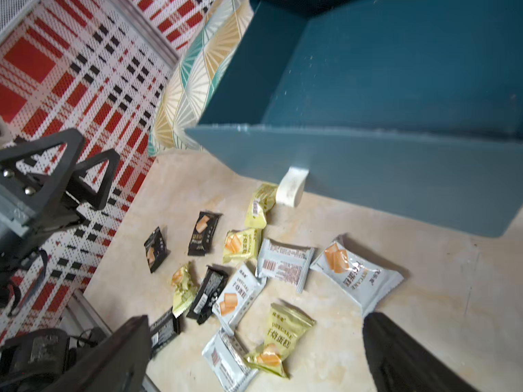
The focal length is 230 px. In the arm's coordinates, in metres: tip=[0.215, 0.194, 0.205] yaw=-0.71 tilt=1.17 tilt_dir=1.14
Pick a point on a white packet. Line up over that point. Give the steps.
White packet: at (355, 273)
Where the gripper would land: (363, 361)
Gap right in the picture ≈ 0.016 m, ignoring height (the point only appears left of the landing spot because of the viewpoint)
Gap up in the picture ≈ 0.074 m
Picture right, in the arm's axes = (cos(yaw), sin(yaw)) = (cos(-0.71), sin(-0.71)) = (0.758, -0.652)
Picture up, in the arm's axes = (-sin(yaw), cos(yaw)) = (0.652, 0.758)
Move = gap right * picture right + gap up * picture up = 0.016 * (0.758, -0.652) + 0.074 * (0.652, 0.758) = (0.060, 0.046) m
New position = tip + move = (0.215, 0.194) + (0.060, 0.046) = (0.275, 0.240) m
Length of the move = sqrt(0.060^2 + 0.046^2) = 0.076 m
Lined up to begin with (within 0.02 m)? 0.076 >= 0.02, so no
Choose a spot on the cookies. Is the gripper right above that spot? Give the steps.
Cookies: at (243, 284)
Where the gripper would land: (363, 361)
Gap right in the picture ≈ -0.137 m
Gap up in the picture ≈ 0.089 m
Picture right, in the arm's axes = (cos(yaw), sin(yaw)) = (cos(-0.71), sin(-0.71)) = (0.758, -0.652)
Picture up, in the arm's axes = (-sin(yaw), cos(yaw)) = (0.652, 0.758)
Move = gap right * picture right + gap up * picture up = -0.137 * (0.758, -0.652) + 0.089 * (0.652, 0.758) = (-0.046, 0.157) m
New position = tip + move = (0.215, 0.194) + (-0.046, 0.157) = (0.169, 0.351) m
Length of the move = sqrt((-0.046)^2 + 0.157^2) = 0.164 m
Lined up (within 0.02 m)? 0.164 >= 0.02, so no
